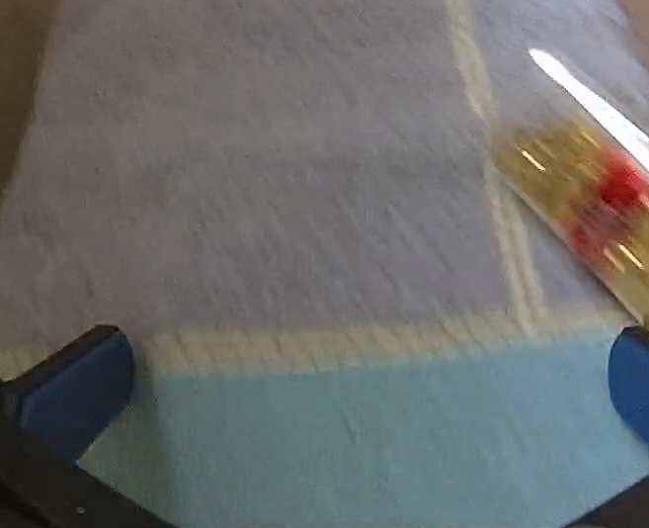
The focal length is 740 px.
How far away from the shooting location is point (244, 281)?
0.17 metres

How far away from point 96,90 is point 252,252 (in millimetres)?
74

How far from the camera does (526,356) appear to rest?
0.15 metres

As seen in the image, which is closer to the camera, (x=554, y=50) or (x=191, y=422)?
(x=191, y=422)

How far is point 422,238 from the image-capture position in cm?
17.0

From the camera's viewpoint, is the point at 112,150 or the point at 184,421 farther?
the point at 112,150

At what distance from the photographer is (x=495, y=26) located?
0.688 feet

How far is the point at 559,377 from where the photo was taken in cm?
15.0

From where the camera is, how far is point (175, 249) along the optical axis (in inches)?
6.69

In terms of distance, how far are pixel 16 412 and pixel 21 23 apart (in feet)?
0.94

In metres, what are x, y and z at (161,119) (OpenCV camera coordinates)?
(-0.044, -0.038, 0.193)

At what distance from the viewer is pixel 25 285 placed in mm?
167

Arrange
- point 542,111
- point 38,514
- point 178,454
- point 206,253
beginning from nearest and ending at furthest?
point 38,514 → point 178,454 → point 206,253 → point 542,111

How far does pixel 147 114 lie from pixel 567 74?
0.12m

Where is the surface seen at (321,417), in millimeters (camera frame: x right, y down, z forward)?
(-1, 31, 148)

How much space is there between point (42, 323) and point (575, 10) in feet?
0.59

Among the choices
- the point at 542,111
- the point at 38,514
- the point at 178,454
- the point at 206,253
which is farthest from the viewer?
the point at 542,111

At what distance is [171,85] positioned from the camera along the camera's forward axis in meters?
0.20

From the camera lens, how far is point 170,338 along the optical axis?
0.518ft

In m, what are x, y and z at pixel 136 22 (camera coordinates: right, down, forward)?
(-0.060, -0.074, 0.216)

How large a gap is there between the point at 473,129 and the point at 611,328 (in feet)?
0.21

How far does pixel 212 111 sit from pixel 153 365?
7.4 centimetres

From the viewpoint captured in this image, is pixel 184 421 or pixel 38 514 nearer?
pixel 38 514
